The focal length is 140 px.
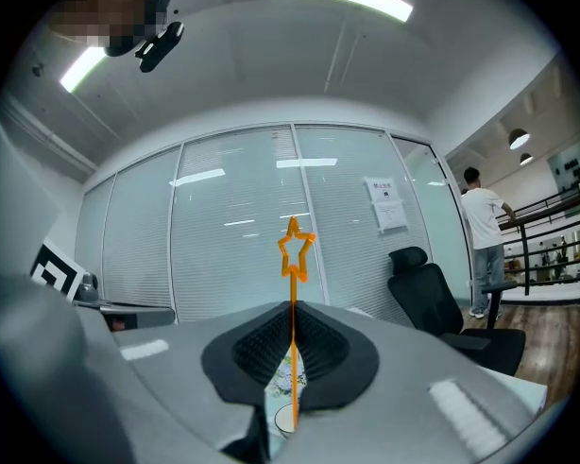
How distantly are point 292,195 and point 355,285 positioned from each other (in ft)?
2.619

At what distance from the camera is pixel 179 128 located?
1162mm

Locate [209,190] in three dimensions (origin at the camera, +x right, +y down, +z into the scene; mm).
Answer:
(-636, -326, 1022)

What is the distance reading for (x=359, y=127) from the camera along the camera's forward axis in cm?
122.7

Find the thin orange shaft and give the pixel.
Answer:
[293,292]

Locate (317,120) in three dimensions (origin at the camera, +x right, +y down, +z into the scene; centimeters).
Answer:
(27.4, -111.9, 120.6)

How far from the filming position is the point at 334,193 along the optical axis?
3.468 feet

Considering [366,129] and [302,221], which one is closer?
[302,221]

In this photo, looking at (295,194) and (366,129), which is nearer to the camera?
(295,194)

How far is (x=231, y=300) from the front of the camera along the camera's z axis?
868mm

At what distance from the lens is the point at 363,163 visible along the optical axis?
3.731 feet

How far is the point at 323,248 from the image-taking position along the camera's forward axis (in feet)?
3.169

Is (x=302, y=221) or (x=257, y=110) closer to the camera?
(x=302, y=221)

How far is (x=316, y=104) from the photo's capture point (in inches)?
50.62

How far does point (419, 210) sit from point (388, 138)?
88.1 cm

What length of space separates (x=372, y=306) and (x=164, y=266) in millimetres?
1586

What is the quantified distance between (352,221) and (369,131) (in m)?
1.120

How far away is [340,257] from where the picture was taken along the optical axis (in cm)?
95.8
